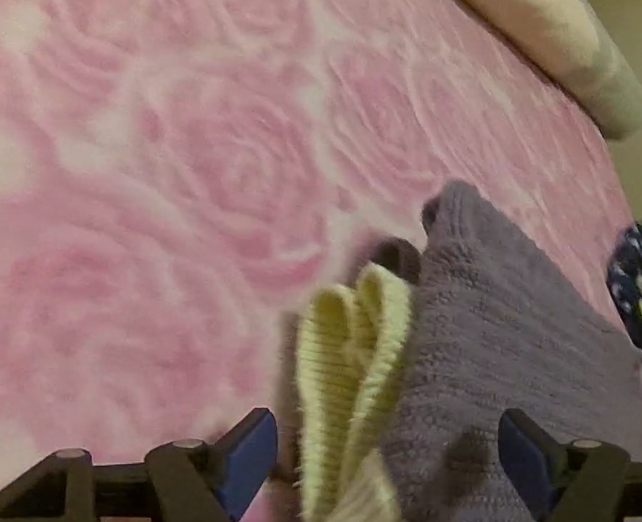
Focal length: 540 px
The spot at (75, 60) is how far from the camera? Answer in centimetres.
It's 18.5 centimetres away.
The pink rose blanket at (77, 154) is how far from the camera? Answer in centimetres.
It's 17.2 centimetres away.
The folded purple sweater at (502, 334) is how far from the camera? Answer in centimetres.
It's 18.8 centimetres away.
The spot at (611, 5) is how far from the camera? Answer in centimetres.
It's 177.9 centimetres away.
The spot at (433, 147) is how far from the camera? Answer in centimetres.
It's 37.3 centimetres away.
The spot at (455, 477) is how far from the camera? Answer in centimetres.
It's 14.3 centimetres away.
